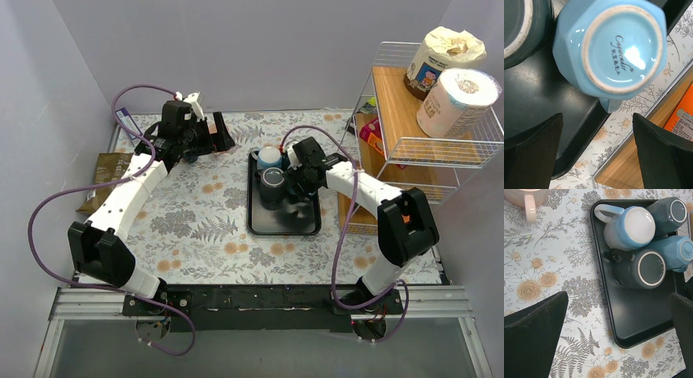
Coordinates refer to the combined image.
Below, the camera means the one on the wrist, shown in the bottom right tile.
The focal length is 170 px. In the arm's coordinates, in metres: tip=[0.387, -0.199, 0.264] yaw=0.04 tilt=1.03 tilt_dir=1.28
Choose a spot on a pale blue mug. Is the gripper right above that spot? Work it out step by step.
Pale blue mug: at (630, 226)
Where the gripper would land: (563, 289)
Error right in the image ≈ 0.100 m
Error up in the image ≈ 0.121 m
Image right, in the arm's axes = (cos(yaw), sin(yaw)) = (cos(0.04), sin(0.04)) = (0.999, 0.040)
Image up, in the arm's axes = (-sin(yaw), cos(yaw)) = (-0.040, 0.999)
Move = error right × image right + error up × image up = 0.100 × (0.999, 0.040) + 0.121 × (-0.040, 0.999) = (0.095, 0.125) m
Goal = tip + move = (0.387, -0.199) + (0.095, 0.125) = (0.482, -0.074) m
Distance to move = √(0.095² + 0.125²) = 0.157 m
Lined up (within 0.02 m)? 0.157 ≥ 0.02, so no
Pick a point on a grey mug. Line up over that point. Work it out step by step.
Grey mug: at (643, 269)
Where the gripper would land: (563, 289)
Error right in the image ≈ 0.135 m
Error up in the image ≈ 0.044 m
Image right, in the arm's axes = (cos(yaw), sin(yaw)) = (cos(0.04), sin(0.04)) = (0.999, 0.040)
Image up, in the arm's axes = (-sin(yaw), cos(yaw)) = (-0.040, 0.999)
Move = error right × image right + error up × image up = 0.135 × (0.999, 0.040) + 0.044 × (-0.040, 0.999) = (0.133, 0.049) m
Goal = tip + move = (0.387, -0.199) + (0.133, 0.049) = (0.520, -0.150) m
Distance to move = √(0.133² + 0.049²) = 0.142 m
Lined up before moving (within 0.02 m)? 0.142 ≥ 0.02, so no
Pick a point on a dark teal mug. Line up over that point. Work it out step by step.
Dark teal mug: at (671, 213)
Where the gripper would land: (563, 289)
Error right in the image ≈ 0.183 m
Error up in the image ≈ 0.156 m
Image right, in the arm's axes = (cos(yaw), sin(yaw)) = (cos(0.04), sin(0.04)) = (0.999, 0.040)
Image up, in the arm's axes = (-sin(yaw), cos(yaw)) = (-0.040, 0.999)
Move = error right × image right + error up × image up = 0.183 × (0.999, 0.040) + 0.156 × (-0.040, 0.999) = (0.177, 0.163) m
Goal = tip + move = (0.387, -0.199) + (0.177, 0.163) = (0.564, -0.036) m
Distance to move = √(0.177² + 0.163²) = 0.241 m
Lined up before moving (within 0.02 m)? 0.241 ≥ 0.02, so no
